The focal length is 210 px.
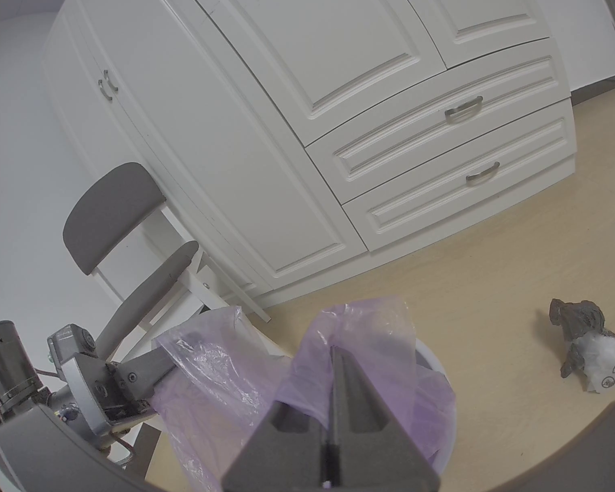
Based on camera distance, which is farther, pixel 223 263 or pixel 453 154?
pixel 223 263

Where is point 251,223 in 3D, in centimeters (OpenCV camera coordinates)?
(-17.7, -7.0, 65.3)

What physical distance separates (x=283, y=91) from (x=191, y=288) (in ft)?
1.538

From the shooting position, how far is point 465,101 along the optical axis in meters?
0.351

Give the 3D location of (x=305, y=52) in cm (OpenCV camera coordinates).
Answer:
(-1.2, -43.3, 36.6)

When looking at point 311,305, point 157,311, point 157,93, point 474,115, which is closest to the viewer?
point 157,311

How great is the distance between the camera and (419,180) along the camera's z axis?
0.490 metres

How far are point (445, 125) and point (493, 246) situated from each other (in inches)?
13.61

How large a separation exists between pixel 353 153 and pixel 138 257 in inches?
40.02

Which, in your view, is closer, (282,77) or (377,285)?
(282,77)

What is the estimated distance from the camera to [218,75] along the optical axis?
16.35 inches

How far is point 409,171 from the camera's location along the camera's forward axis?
483mm

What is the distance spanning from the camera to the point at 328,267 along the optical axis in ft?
2.363

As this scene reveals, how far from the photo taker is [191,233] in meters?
0.713

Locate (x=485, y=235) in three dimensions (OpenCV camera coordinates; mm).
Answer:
(515, -30, 486)

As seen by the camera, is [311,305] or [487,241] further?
[311,305]

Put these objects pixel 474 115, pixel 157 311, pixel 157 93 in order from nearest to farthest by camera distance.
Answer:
pixel 157 311, pixel 474 115, pixel 157 93

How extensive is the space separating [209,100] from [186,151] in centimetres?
16.7

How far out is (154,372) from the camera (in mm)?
116

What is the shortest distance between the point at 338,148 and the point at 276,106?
0.185 metres

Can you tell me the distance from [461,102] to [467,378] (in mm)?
599

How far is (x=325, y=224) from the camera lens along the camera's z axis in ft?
2.018

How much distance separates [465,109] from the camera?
358mm
